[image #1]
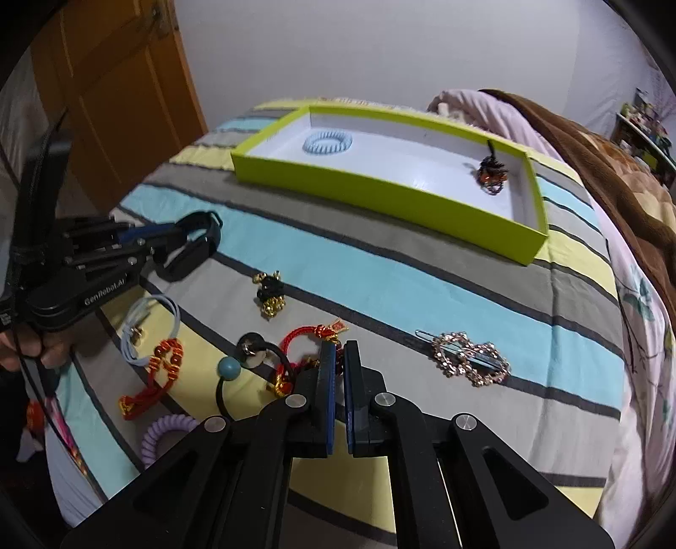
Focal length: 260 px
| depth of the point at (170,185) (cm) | 25.9 |
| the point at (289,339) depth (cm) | 14.3 |
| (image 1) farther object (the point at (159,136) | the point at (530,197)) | point at (159,136) |
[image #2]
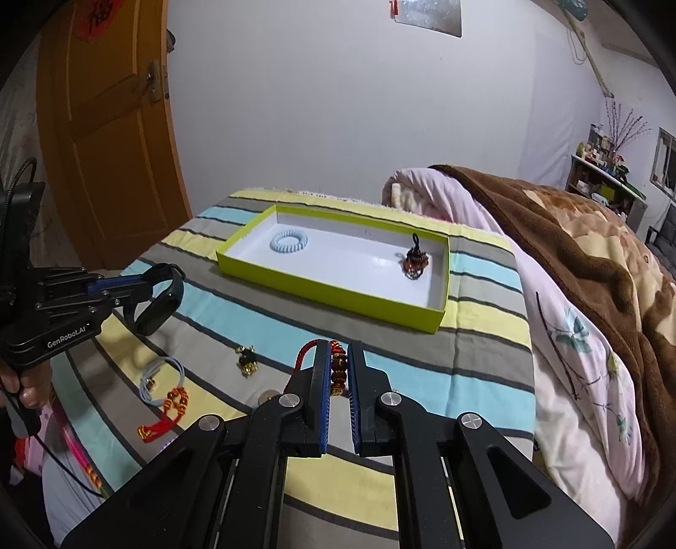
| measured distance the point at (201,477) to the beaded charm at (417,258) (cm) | 31.9 |
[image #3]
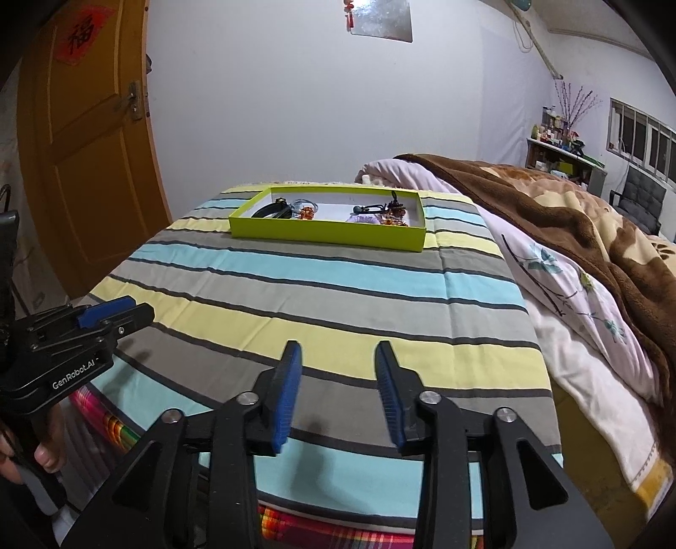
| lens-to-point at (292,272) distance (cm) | 29.5 |
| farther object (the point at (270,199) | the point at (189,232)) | point at (270,199) |
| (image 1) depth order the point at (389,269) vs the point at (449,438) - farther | point at (389,269) |
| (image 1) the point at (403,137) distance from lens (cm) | 26.7 |
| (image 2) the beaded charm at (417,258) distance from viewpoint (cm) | 32.1 |
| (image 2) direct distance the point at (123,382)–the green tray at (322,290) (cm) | 24.6 |
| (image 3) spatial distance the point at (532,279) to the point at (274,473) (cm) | 49.8 |
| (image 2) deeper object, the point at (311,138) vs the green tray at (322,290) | point at (311,138) |
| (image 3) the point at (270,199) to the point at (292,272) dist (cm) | 24.5 |
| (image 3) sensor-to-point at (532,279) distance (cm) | 38.6 |
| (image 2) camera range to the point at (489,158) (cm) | 130.7 |
